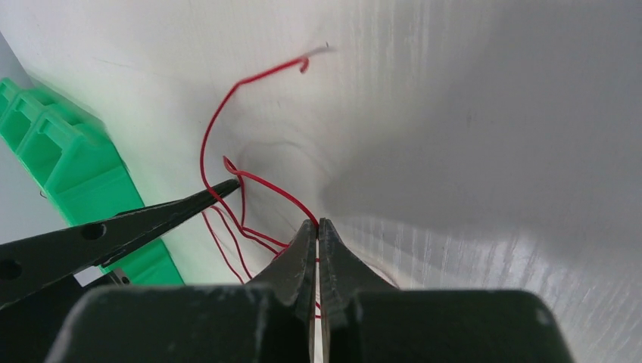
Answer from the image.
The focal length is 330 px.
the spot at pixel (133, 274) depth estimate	45.0 centimetres
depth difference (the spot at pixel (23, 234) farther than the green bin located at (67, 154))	32.8 centimetres
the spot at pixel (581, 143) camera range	7.4 centimetres
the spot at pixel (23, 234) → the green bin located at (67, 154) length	49.6 centimetres
